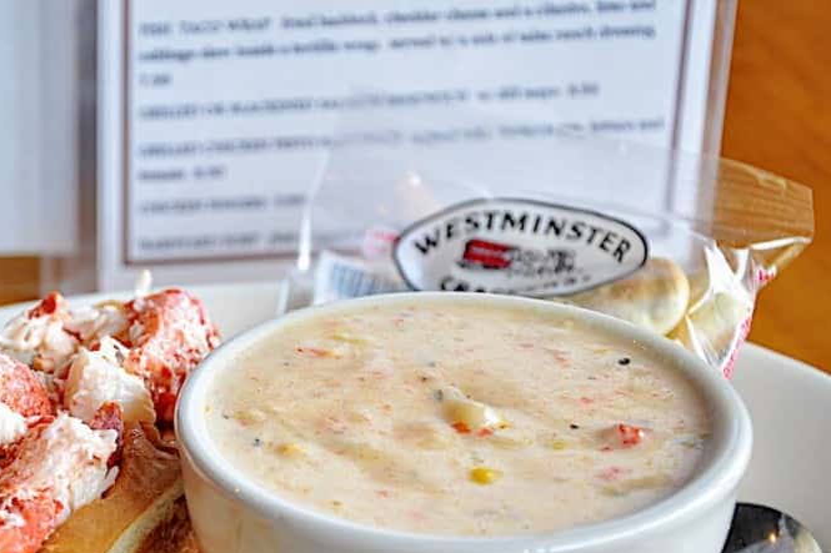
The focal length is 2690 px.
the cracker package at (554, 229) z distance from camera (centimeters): 63
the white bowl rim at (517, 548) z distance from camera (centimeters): 43
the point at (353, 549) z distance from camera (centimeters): 44
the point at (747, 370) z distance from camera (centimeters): 57
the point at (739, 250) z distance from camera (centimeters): 61
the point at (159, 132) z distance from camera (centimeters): 65
